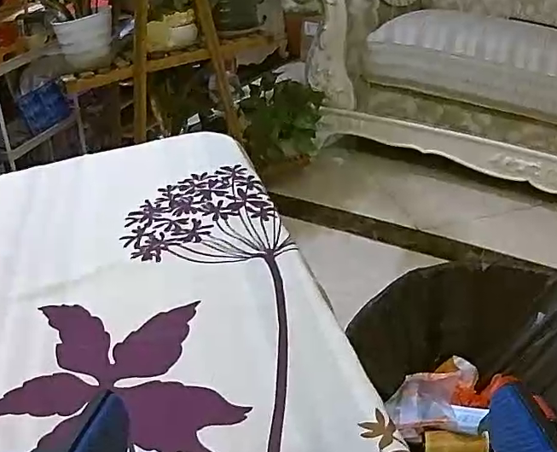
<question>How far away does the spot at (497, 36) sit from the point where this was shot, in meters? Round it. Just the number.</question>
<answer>1.4</answer>
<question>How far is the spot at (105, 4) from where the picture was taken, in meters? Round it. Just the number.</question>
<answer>1.2</answer>
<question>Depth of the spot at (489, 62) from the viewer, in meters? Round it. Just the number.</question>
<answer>1.3</answer>
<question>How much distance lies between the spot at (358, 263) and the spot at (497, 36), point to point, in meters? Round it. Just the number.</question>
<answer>0.8</answer>
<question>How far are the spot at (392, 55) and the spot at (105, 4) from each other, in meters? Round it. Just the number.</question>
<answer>0.8</answer>
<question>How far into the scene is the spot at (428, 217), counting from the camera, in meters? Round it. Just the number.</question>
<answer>1.5</answer>
